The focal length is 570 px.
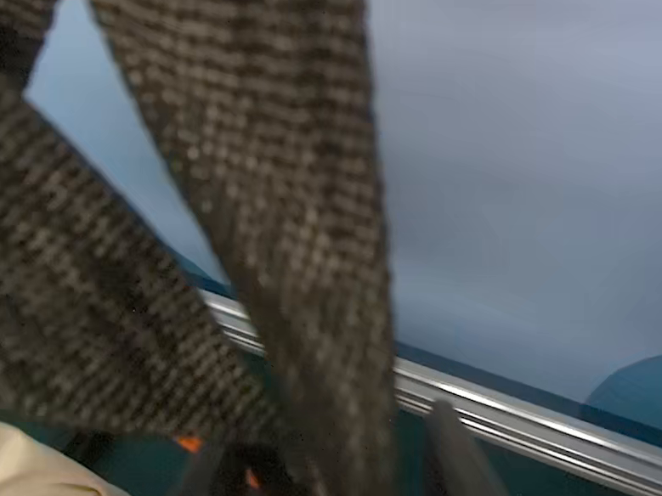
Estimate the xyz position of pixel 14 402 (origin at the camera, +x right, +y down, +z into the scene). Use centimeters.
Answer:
(-3.8, 1.6, 7.1)

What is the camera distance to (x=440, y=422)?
0.096 metres

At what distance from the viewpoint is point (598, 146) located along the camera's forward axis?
0.409 metres

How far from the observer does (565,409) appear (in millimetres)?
591

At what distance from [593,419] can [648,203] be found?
239 millimetres

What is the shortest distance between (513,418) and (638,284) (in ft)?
0.589

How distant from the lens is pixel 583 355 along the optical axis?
53.8cm

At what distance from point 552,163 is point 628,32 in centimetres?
10.6

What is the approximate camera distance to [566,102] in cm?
39.8

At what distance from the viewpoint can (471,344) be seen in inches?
23.18

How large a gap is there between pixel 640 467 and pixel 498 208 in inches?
9.96

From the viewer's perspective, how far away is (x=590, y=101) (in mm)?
391

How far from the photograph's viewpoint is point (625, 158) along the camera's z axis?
0.408 meters

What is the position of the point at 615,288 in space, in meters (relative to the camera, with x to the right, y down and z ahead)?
(0.229, 0.025, 0.482)

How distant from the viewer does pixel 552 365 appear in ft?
1.843

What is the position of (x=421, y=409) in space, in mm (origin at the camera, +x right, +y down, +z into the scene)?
(89, 141, 606)
